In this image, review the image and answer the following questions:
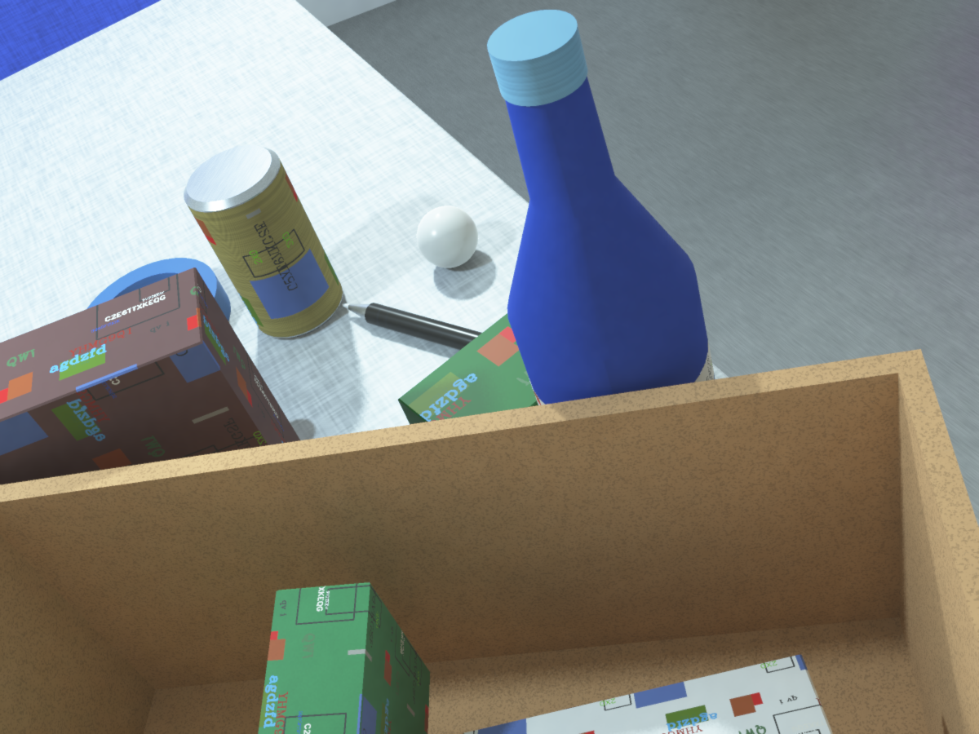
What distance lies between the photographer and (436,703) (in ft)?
1.752

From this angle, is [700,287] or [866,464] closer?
[866,464]

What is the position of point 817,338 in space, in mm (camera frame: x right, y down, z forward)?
(483, -43, 1605)

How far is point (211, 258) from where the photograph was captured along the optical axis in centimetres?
85.6

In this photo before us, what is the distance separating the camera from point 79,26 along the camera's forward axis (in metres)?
1.212

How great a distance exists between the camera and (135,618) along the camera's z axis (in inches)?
20.92

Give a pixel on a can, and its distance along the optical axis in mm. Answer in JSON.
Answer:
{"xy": [264, 240], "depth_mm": 698}

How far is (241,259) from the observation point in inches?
27.83

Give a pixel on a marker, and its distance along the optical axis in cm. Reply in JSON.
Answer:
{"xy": [414, 324], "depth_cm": 71.6}

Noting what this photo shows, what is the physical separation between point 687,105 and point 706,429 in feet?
5.859

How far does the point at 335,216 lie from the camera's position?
0.850m

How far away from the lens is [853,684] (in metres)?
0.485

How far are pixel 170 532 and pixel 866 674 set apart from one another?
31.5 centimetres

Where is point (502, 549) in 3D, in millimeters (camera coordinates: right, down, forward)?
(6, 79, 476)

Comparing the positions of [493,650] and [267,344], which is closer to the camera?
[493,650]

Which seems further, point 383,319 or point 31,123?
point 31,123

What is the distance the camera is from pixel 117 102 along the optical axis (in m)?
1.089

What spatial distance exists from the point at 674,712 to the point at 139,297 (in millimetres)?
297

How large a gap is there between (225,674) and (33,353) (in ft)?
0.641
